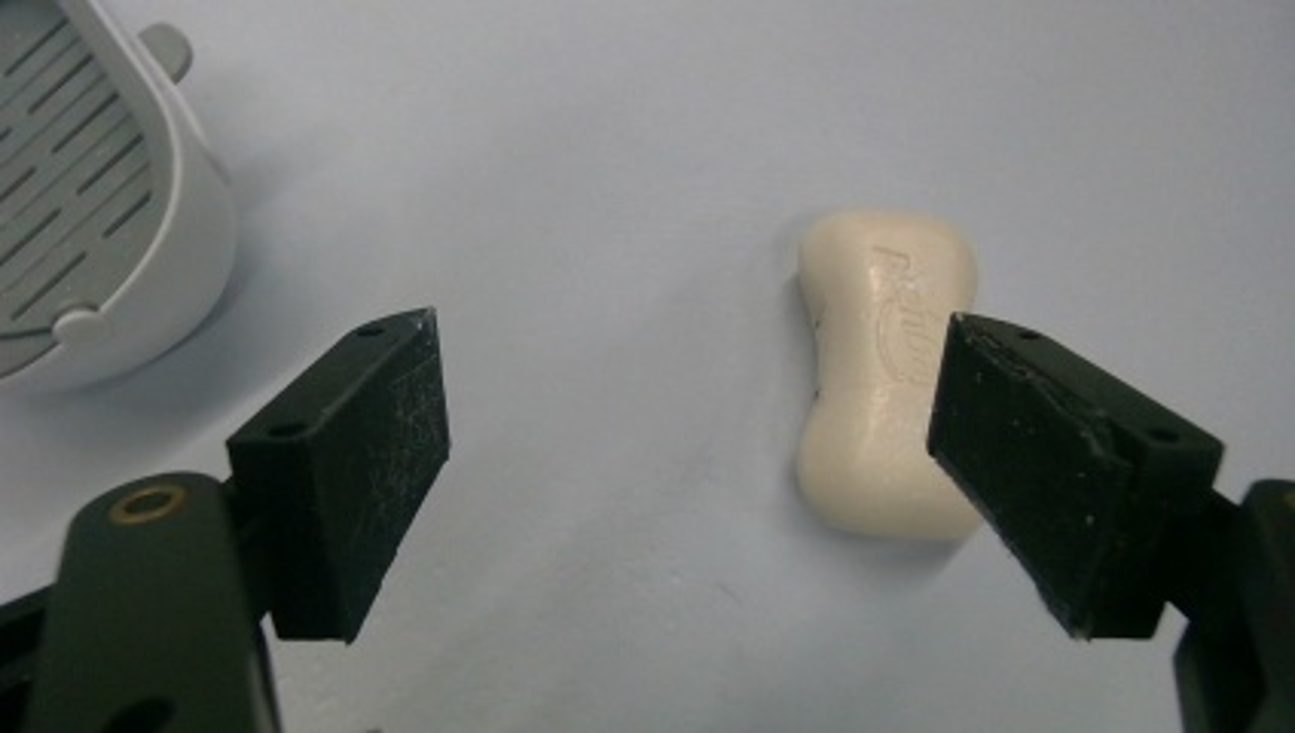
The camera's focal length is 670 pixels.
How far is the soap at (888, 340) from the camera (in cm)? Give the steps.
Physical span ≈ 8.8 cm
Edges: (888, 212), (888, 539)
Span in the image = 539 − 212 = 327 px
Distance from the camera = focal length × physical span / span in the image = 670 × 8.8 / 327 = 18.0 cm
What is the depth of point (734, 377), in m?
0.20
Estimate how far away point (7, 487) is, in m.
0.18
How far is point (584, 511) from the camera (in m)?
0.18
